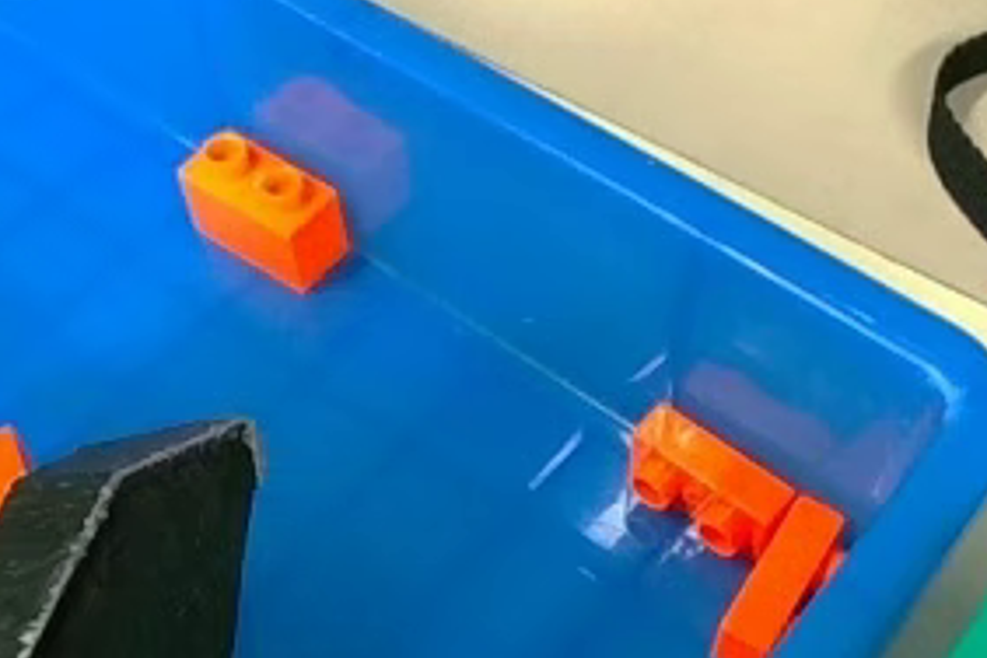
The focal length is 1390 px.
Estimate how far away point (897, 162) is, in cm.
29.5
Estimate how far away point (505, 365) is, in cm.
25.1
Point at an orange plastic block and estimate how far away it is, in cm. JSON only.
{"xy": [267, 211], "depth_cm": 25.4}
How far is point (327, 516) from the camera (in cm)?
23.4
